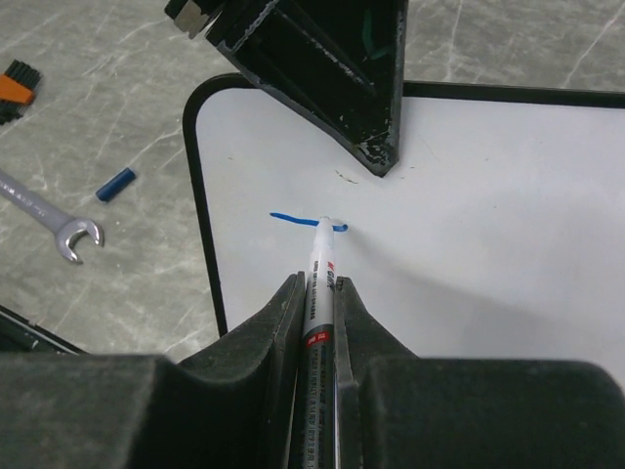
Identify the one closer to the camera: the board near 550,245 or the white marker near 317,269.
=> the white marker
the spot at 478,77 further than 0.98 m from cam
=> nope
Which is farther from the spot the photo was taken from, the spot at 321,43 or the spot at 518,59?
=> the spot at 518,59
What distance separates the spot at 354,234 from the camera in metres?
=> 0.202 m
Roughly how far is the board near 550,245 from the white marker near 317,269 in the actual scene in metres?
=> 0.113 m
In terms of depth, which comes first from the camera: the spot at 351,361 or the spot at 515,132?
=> the spot at 351,361
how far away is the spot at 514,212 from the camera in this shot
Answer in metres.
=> 0.182 m
